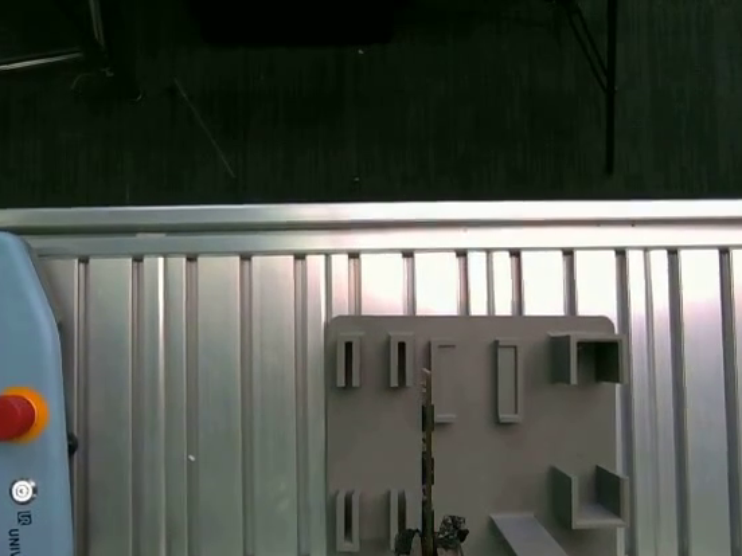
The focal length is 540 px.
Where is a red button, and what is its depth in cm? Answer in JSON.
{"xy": [4, 417], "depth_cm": 32.5}
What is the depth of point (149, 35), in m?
1.19
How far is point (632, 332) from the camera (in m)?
0.39
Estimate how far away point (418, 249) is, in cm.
39.1
